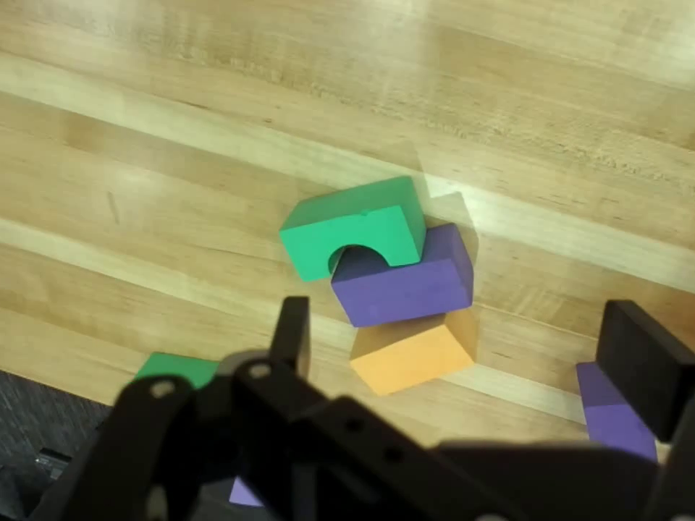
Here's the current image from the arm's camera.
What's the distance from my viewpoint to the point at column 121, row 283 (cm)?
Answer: 41.3
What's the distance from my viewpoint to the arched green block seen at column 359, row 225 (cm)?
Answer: 28.8
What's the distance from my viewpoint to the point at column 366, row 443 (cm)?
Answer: 8.5
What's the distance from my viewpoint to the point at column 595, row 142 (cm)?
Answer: 27.0
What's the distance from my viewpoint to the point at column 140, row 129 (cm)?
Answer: 33.1
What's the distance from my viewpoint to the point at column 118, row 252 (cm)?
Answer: 39.6
